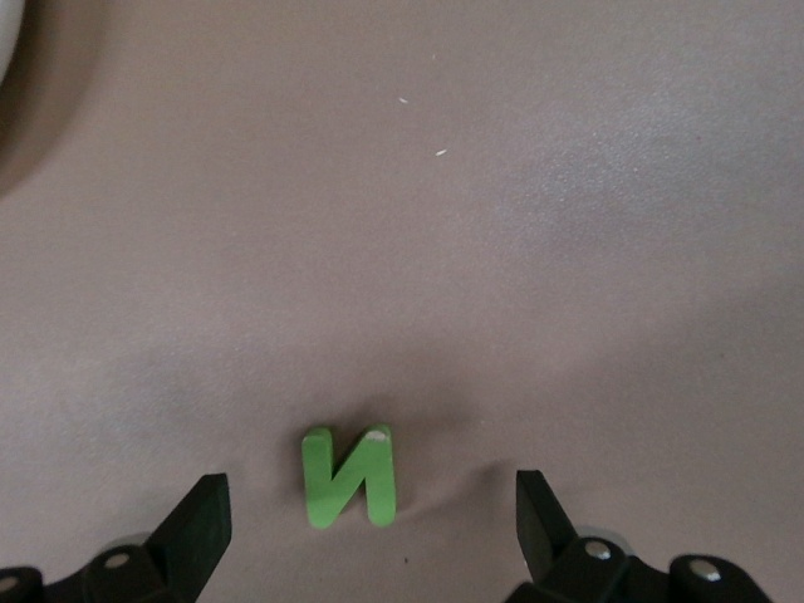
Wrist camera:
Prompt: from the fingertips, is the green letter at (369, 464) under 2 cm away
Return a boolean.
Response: true

